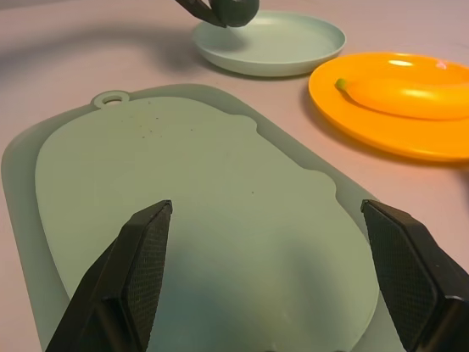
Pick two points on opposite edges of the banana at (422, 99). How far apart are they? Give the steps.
Real size: about 3.1 cm
Edge pixels: (422, 84), (422, 118)
Size in pixels = 118 - 84 = 34 px
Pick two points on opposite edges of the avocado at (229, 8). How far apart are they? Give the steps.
Real size: about 5.4 cm
Edge pixels: (211, 8), (258, 8)
Size in pixels = 258 - 211 = 47 px
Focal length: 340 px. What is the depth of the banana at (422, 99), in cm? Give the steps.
Depth = focal length * real size / size in pixels = 340 * 3.1 / 34 = 31.0 cm
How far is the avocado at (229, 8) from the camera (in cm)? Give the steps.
Depth = focal length * real size / size in pixels = 340 * 5.4 / 47 = 39.1 cm
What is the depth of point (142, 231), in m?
0.100
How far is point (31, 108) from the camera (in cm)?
33.4
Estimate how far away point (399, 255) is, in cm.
9.9
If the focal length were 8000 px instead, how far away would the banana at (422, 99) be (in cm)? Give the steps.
Depth = focal length * real size / size in pixels = 8000 * 3.1 / 34 = 729.4 cm
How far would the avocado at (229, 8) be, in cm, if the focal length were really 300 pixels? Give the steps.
Depth = focal length * real size / size in pixels = 300 * 5.4 / 47 = 34.5 cm
